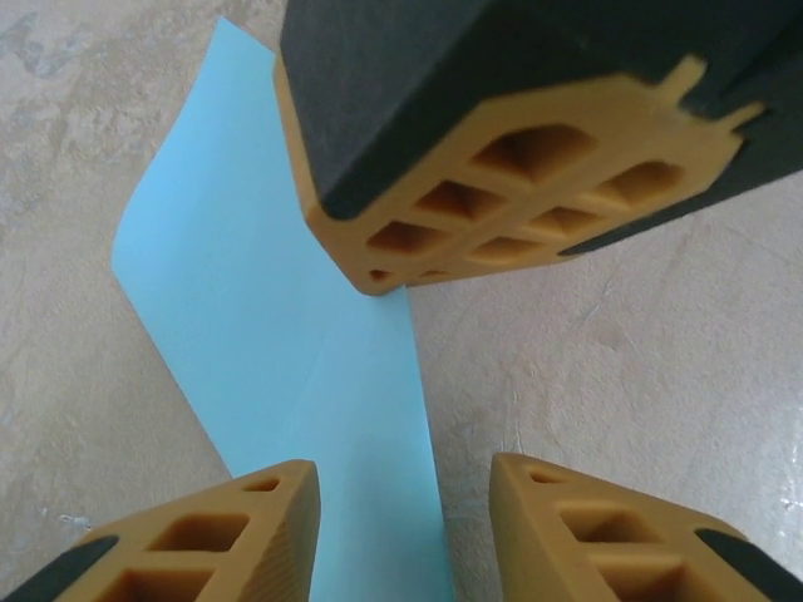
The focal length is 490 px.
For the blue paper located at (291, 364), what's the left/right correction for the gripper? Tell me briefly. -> I'd say 3.4 centimeters left.
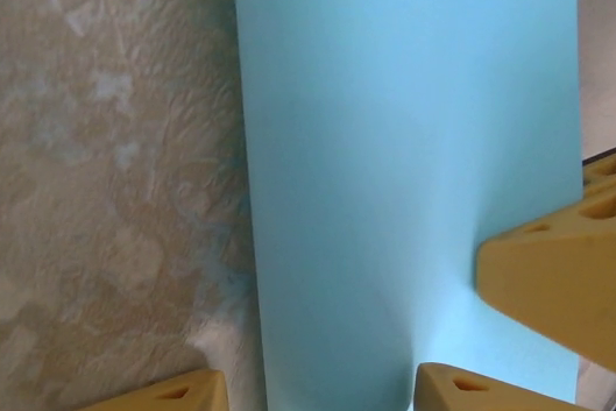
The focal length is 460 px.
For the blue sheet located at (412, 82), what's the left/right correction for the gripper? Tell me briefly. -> I'd say 1.6 centimeters right.
